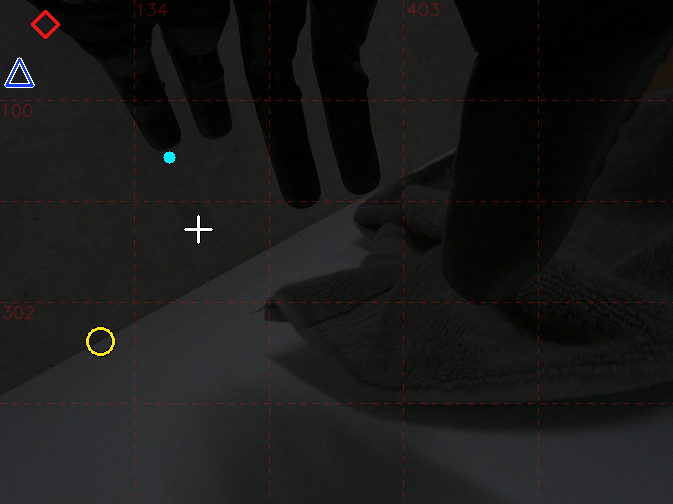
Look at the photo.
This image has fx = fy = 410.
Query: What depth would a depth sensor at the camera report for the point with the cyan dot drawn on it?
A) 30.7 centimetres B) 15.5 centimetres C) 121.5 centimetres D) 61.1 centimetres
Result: D)
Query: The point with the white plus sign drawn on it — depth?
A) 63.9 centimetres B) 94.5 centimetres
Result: A)
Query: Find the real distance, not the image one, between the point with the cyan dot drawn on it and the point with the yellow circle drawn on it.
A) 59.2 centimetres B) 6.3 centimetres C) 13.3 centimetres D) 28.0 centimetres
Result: D)
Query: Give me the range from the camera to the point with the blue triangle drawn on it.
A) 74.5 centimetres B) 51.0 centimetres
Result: B)
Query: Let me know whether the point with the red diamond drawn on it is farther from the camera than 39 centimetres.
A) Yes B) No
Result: A)
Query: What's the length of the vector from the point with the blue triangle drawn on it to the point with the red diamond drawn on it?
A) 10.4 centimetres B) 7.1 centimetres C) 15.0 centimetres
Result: B)
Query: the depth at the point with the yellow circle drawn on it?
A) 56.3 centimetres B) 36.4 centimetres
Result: A)
